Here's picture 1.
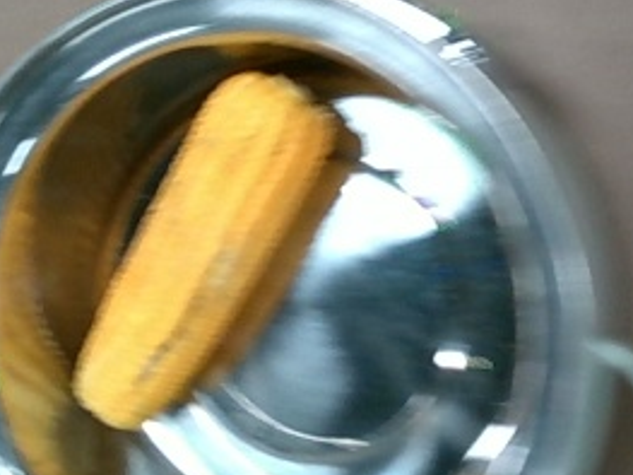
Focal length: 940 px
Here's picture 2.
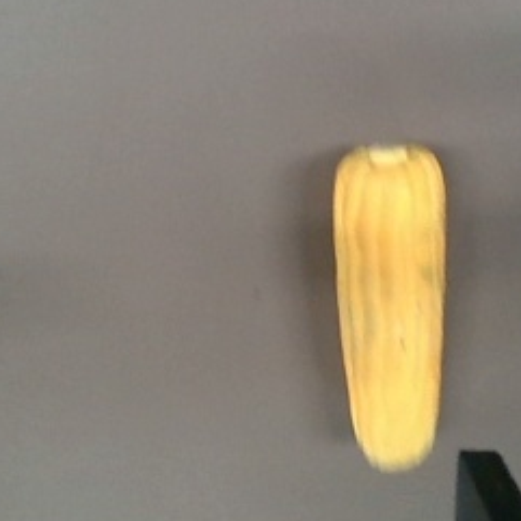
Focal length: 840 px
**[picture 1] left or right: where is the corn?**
left

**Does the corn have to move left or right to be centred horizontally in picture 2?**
left

